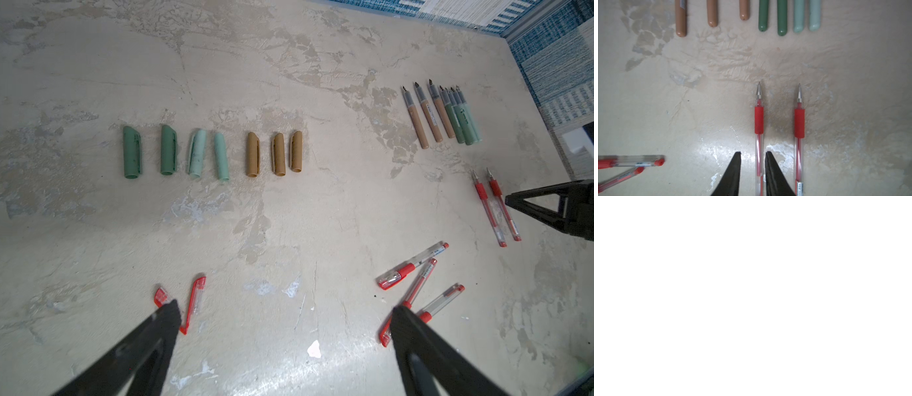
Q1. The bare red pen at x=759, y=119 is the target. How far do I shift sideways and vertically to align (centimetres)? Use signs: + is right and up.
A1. 1, 1

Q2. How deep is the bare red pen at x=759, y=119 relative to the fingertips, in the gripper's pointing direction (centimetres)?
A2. 4

